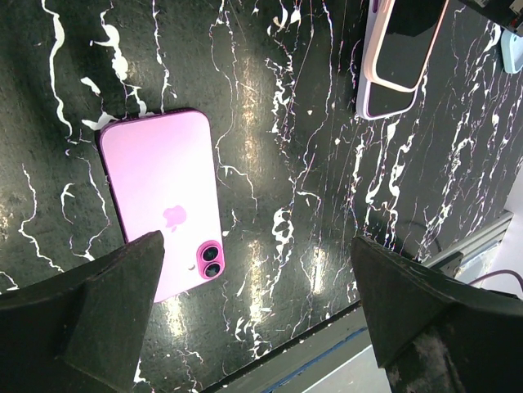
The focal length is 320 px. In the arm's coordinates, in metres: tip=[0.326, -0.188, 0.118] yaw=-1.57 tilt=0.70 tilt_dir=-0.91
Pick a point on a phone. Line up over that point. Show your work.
Phone: at (157, 157)
Going straight down, the gripper lands at: (181, 173)
Offset right in the picture ~ -0.015 m
Offset up in the picture ~ 0.015 m
Picture right, in the arm's axes = (cos(yaw), sin(yaw)) = (cos(-1.57), sin(-1.57)) = (0.001, -1.000)
Picture up, in the arm's axes = (-sin(yaw), cos(yaw)) = (1.000, 0.001)
Move = offset right * picture right + offset up * picture up = -0.015 * (0.001, -1.000) + 0.015 * (1.000, 0.001) = (0.015, 0.015) m
Goal = tip + move = (0.326, -0.188) + (0.015, 0.015) = (0.341, -0.173) m
Distance to move = sqrt(0.015**2 + 0.015**2) = 0.021 m
Lined up to begin with (within 0.02 m)? 0.021 >= 0.02, so no
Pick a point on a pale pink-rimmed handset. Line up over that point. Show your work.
Pale pink-rimmed handset: at (373, 53)
Going straight down, the gripper lands at: (181, 173)
Offset right in the picture ~ 0.157 m
Offset up in the picture ~ 0.078 m
Picture right, in the arm's axes = (cos(yaw), sin(yaw)) = (cos(-1.57), sin(-1.57)) = (0.001, -1.000)
Picture up, in the arm's axes = (-sin(yaw), cos(yaw)) = (1.000, 0.001)
Move = offset right * picture right + offset up * picture up = 0.157 * (0.001, -1.000) + 0.078 * (1.000, 0.001) = (0.078, -0.157) m
Goal = tip + move = (0.326, -0.188) + (0.078, -0.157) = (0.404, -0.345) m
Distance to move = sqrt(0.078**2 + (-0.157)**2) = 0.175 m
Lined up to begin with (within 0.02 m)? 0.175 >= 0.02, so no
